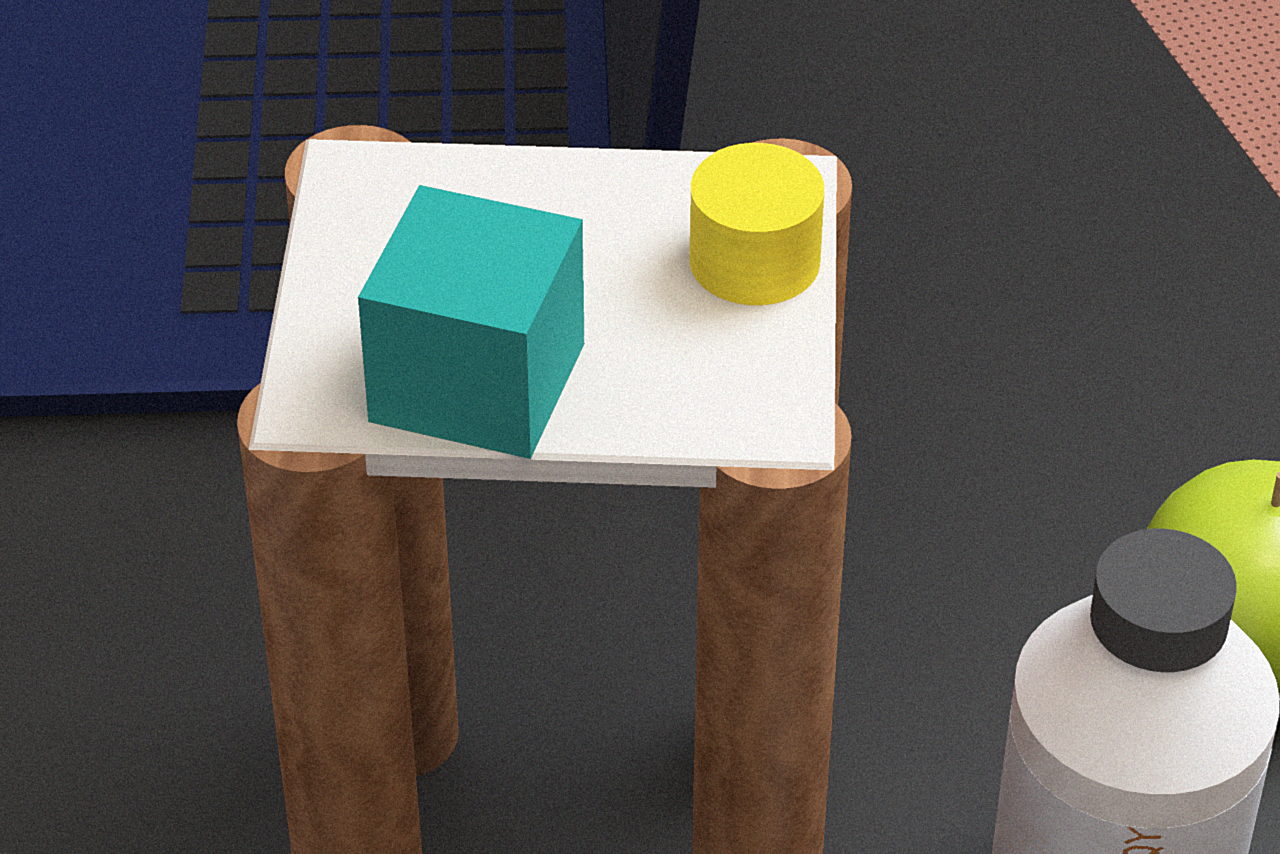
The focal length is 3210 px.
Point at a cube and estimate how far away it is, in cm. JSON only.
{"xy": [473, 320], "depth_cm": 59.6}
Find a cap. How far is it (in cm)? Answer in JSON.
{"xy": [756, 223], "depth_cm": 63.5}
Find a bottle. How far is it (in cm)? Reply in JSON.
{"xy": [1140, 713], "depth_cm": 69.1}
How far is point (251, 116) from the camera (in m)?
0.962
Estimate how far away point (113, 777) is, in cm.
80.3
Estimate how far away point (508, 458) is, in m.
0.619
